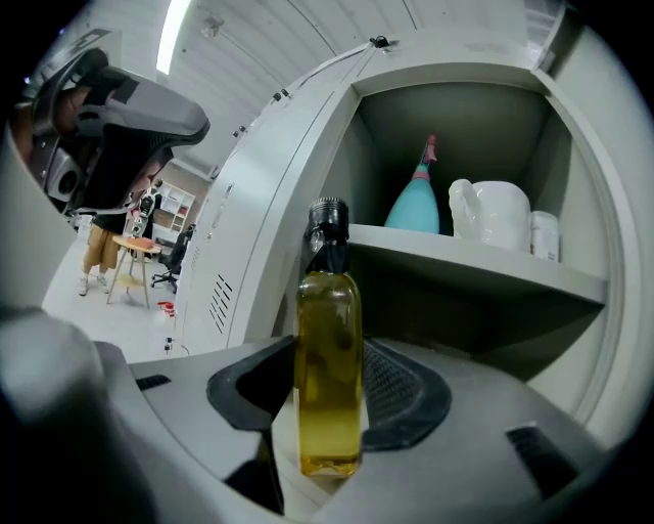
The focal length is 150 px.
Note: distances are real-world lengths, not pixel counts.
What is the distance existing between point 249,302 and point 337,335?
8.8 centimetres

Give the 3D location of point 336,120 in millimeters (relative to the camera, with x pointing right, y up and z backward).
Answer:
(9, 169, -149)

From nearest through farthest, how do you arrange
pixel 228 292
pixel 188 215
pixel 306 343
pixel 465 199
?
pixel 306 343
pixel 465 199
pixel 228 292
pixel 188 215

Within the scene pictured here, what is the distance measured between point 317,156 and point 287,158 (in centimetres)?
4.6

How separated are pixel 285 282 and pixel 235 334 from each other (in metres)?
0.076

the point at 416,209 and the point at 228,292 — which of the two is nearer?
the point at 228,292

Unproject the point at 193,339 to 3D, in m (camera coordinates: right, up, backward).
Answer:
(-0.273, -0.160, -0.231)

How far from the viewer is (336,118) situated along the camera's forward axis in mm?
148

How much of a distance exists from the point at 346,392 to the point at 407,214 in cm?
20.7

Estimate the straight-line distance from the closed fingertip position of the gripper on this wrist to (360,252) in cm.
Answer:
9.4

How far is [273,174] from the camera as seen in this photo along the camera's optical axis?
0.566ft

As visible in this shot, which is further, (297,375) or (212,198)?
(212,198)

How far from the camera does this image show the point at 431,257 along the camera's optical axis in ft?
0.350

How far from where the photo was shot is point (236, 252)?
0.172 m

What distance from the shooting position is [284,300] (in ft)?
0.467

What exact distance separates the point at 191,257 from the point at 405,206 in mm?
577

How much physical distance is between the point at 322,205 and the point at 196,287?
33.5 cm

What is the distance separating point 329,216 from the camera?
0.355 ft

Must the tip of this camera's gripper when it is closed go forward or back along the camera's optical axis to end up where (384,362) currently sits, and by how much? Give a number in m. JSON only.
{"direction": "back", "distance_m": 0.038}

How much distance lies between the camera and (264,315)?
0.132m

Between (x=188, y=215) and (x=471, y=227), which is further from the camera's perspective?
(x=188, y=215)

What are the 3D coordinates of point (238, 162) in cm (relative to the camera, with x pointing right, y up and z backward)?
(-24.4, 26.3, -33.9)

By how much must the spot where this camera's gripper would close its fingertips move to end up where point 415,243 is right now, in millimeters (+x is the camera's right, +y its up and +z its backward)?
(77, 67, -10)

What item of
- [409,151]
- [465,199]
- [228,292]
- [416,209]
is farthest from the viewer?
[409,151]

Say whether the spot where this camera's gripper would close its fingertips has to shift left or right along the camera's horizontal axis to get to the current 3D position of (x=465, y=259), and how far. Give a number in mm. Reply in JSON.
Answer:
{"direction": "right", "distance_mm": 107}

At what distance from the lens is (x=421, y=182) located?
0.665 feet

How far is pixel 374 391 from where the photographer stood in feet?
0.243
